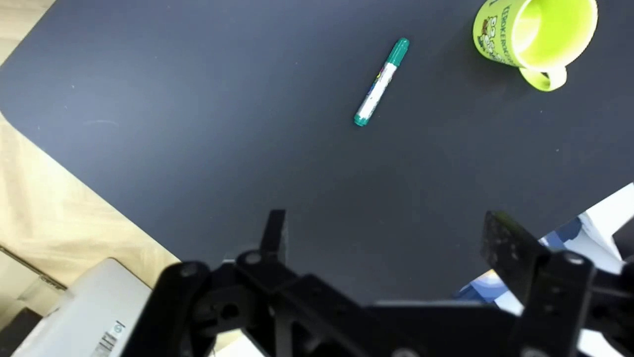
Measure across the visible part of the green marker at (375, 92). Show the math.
Physical size ≈ 12.0 cm
Opposite edges: (357, 125), (405, 38)
Apparent size = √((405 - 357)² + (125 - 38)²) = 99 px
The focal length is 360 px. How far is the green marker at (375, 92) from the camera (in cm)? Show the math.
Distance from the camera = focal length · physical size / apparent size = 360 · 12.0 / 99 = 43.6 cm
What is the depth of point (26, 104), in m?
0.469
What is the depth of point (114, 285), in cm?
142.8
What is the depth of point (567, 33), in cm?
39.7
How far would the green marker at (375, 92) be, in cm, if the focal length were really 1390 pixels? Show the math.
Distance from the camera = focal length · physical size / apparent size = 1390 · 12.0 / 99 = 168.5 cm
